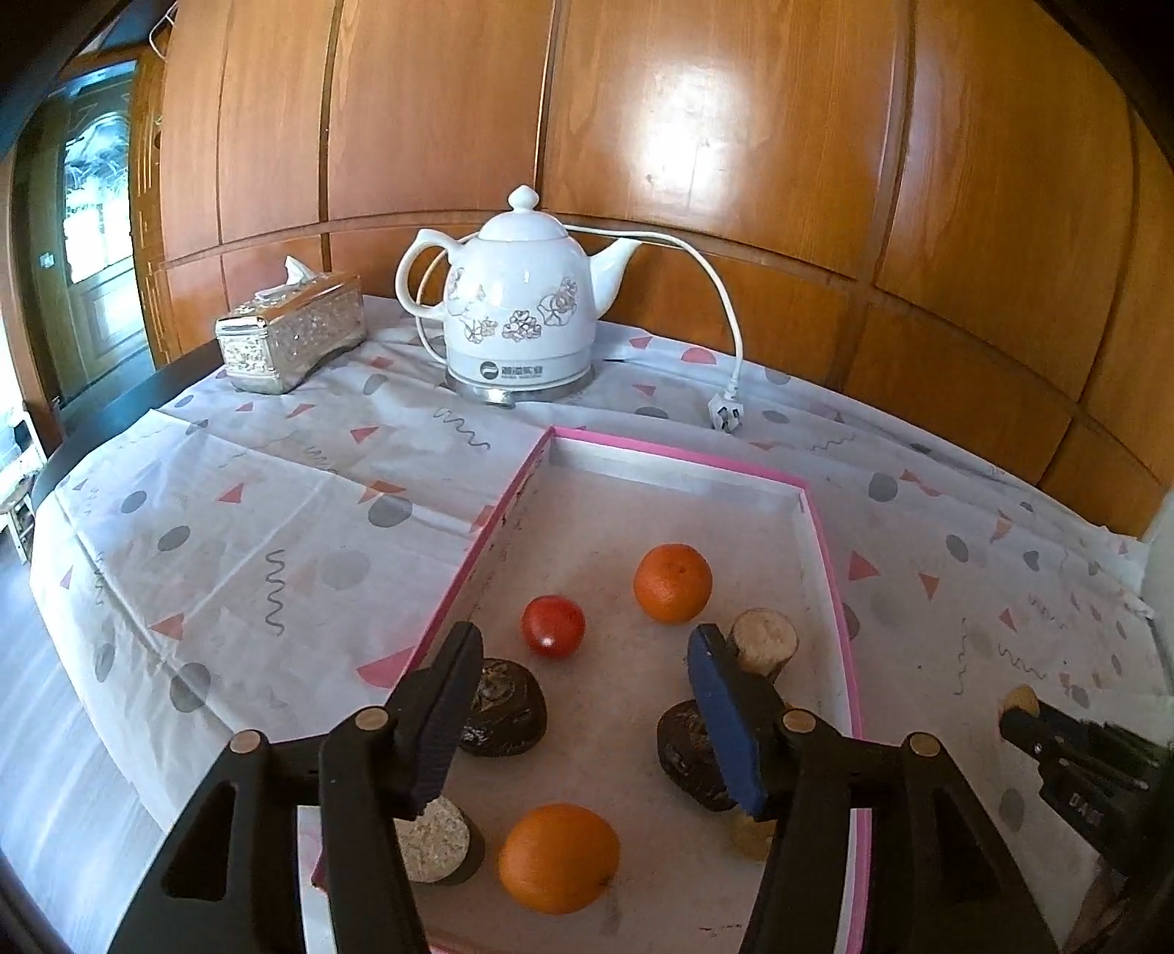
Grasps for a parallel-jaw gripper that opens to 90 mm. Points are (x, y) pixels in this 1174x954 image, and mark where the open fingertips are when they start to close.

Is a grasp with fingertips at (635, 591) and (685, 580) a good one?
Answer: No

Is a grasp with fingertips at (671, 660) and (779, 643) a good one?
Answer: No

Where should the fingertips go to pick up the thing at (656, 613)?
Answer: [[583, 594], [744, 601]]

